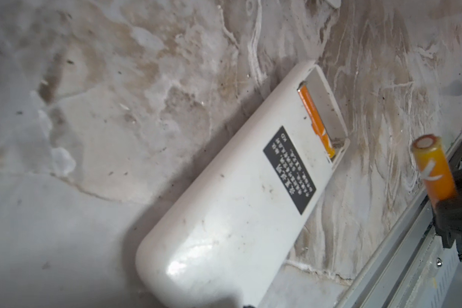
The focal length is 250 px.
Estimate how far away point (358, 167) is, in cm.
19.1
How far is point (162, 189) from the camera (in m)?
0.100
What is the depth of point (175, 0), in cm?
10.6
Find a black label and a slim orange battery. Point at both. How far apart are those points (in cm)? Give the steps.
Black label: pixel (280, 150), depth ≈ 11.3 cm
Slim orange battery: pixel (432, 164), depth ≈ 10.9 cm
Offset across the image ≈ 6.5 cm
Depth offset = 11.3 - 10.9 = 0.4 cm
Distance = √(offset across the image² + depth offset²) = √(6.5² + 0.4²) = 6.5 cm
